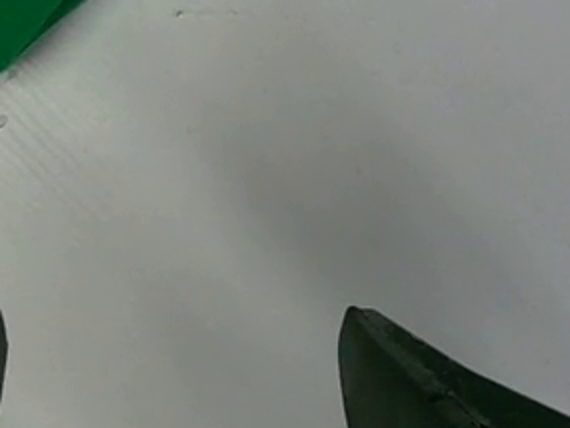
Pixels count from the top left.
Guess how far the spot at <305, 367> is from the lens.
[A] 0.53 m [B] 0.28 m
[B] 0.28 m
The spot at <491, 219> — depth?
[A] 0.15 m [B] 0.48 m [C] 0.27 m [D] 0.08 m
[C] 0.27 m
what is distance of the spot at <71, 117> to the camera
[A] 0.25 m [B] 0.50 m
[A] 0.25 m
Q: distance between the spot at <491, 219> and the spot at <195, 25>?
[A] 0.06 m [B] 0.23 m [C] 0.11 m
[C] 0.11 m
How far is the spot at <31, 211> from where the picture was taken?
[A] 0.45 m [B] 0.15 m [C] 0.08 m [D] 0.25 m
[D] 0.25 m
what is distance of the spot at <143, 227> to the camera
[A] 0.14 m [B] 0.08 m [C] 0.26 m
[C] 0.26 m
